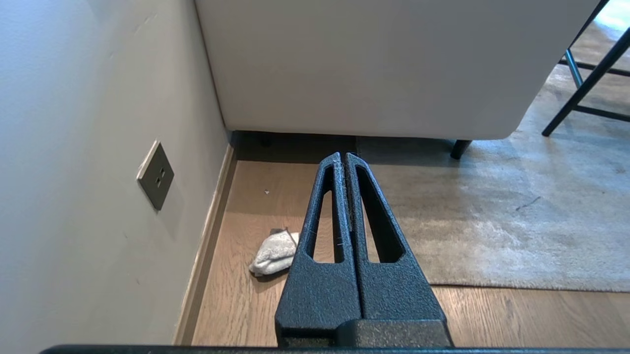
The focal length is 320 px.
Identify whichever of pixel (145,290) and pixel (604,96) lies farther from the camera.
pixel (604,96)
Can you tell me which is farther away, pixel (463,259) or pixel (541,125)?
pixel (541,125)
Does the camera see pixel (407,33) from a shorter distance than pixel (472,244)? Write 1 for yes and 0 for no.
1
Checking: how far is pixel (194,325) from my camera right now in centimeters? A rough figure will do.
about 71 cm
